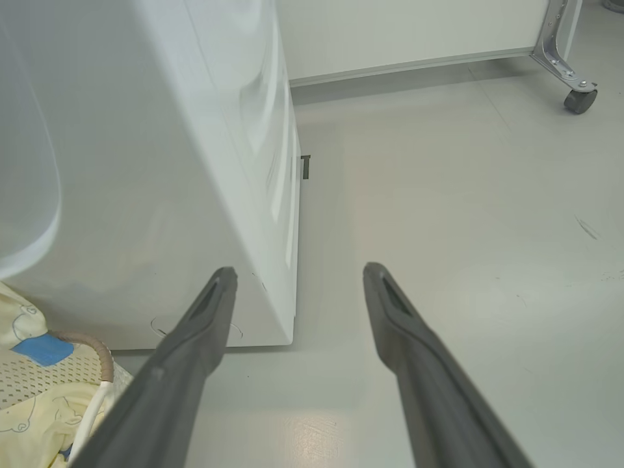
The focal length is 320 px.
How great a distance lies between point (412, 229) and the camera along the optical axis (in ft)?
1.774

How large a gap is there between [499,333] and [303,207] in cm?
36.5

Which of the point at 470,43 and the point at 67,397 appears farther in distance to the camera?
the point at 470,43

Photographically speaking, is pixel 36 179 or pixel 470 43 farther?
pixel 470 43

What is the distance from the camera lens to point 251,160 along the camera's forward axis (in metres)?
0.278

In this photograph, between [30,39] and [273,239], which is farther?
[273,239]

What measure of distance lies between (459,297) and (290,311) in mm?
242

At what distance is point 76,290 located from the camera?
30.4 cm

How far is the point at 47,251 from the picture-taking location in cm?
25.3

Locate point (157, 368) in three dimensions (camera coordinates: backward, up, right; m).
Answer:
(-0.063, -0.027, -0.031)

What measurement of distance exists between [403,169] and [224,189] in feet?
1.619

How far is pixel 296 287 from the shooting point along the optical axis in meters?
0.494

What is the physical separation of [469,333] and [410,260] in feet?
0.433

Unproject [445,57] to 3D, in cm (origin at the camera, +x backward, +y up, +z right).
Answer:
(-71.3, 39.6, 29.9)

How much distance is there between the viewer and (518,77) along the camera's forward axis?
782 millimetres

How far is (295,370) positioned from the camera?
416mm

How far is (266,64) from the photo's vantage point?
0.384 metres
